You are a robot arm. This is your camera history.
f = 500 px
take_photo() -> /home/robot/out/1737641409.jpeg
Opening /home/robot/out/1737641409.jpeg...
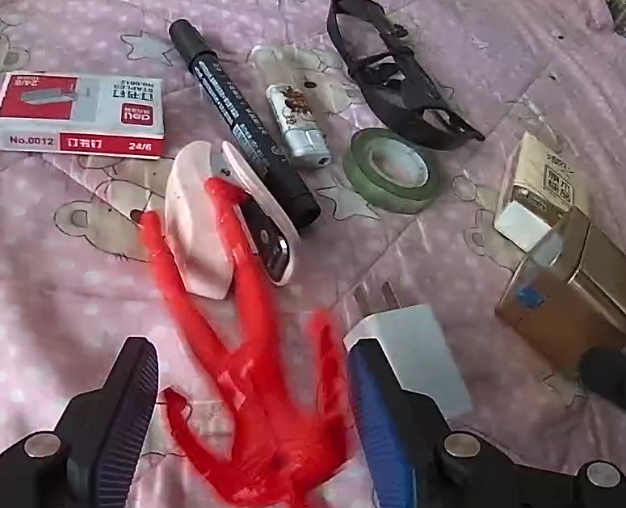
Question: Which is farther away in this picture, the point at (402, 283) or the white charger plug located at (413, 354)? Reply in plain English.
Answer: Looking at the point at (402, 283) and the white charger plug located at (413, 354), the one further back is the point at (402, 283).

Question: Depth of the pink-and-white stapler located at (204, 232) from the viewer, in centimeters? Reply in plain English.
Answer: The distance from the camera to the pink-and-white stapler located at (204, 232) is 15.9 cm.

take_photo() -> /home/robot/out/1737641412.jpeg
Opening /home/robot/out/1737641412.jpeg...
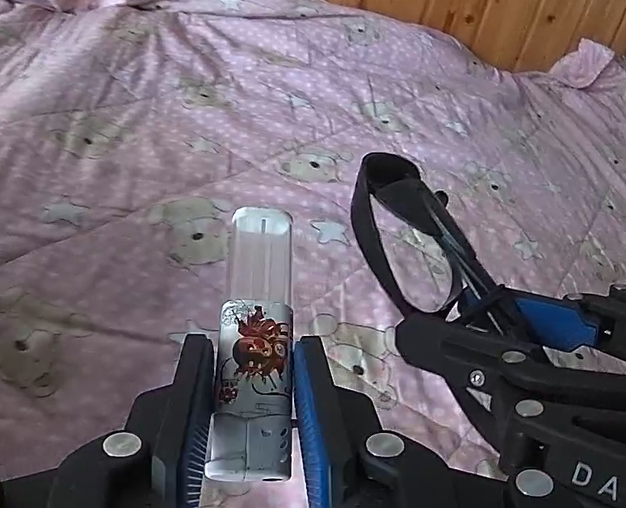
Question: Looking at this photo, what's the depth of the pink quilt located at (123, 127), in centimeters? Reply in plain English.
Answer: The pink quilt located at (123, 127) appears at a camera distance of 37.0 cm.

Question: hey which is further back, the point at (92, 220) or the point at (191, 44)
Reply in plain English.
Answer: For the point at (92, 220) versus the point at (191, 44), the deeper object is the point at (191, 44).

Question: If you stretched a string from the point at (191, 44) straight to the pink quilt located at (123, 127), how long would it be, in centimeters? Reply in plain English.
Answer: The pink quilt located at (123, 127) lies at a distance from the point at (191, 44) of about 17.6 cm.

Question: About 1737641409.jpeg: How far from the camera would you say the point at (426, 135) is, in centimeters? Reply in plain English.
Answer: The estimated depth of the point at (426, 135) from the camera is 24.1 cm.

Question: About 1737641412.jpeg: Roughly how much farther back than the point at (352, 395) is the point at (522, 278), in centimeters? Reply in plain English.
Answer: The front-to-back separation from the point at (352, 395) back to the point at (522, 278) is 26.5 cm.

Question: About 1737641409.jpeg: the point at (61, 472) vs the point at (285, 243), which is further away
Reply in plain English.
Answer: Of the point at (61, 472) and the point at (285, 243), the more distant from the viewpoint is the point at (285, 243).

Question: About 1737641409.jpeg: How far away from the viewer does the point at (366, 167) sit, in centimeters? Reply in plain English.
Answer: The distance from the camera to the point at (366, 167) is 22.4 cm.

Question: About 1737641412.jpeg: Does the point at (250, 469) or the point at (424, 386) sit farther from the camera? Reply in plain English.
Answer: For the point at (250, 469) versus the point at (424, 386), the deeper object is the point at (424, 386).

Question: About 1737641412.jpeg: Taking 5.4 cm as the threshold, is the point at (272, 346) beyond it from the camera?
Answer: Yes

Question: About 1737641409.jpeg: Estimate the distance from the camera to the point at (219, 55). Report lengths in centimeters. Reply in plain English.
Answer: The estimated depth of the point at (219, 55) from the camera is 24.5 cm.

